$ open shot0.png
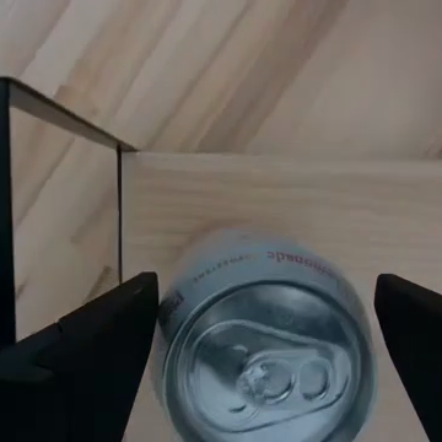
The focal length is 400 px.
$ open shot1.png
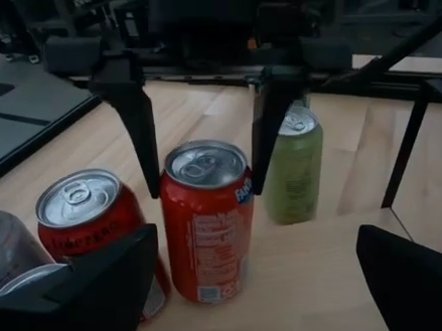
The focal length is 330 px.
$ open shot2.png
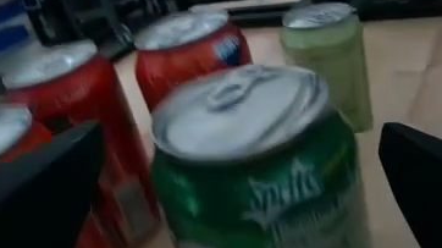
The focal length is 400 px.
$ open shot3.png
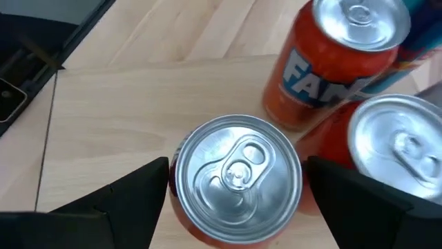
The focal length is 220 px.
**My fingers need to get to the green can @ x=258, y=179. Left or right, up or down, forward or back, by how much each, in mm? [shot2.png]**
right by 2; down by 6; back by 10

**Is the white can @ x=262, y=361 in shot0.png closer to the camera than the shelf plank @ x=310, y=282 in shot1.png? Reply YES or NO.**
YES

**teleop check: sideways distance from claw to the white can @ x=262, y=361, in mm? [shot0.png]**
left by 3

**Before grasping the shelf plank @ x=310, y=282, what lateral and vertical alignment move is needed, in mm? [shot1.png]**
right by 59; down by 122

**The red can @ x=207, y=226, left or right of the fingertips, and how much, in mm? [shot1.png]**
left by 25

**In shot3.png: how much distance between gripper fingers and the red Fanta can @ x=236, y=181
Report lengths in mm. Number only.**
15

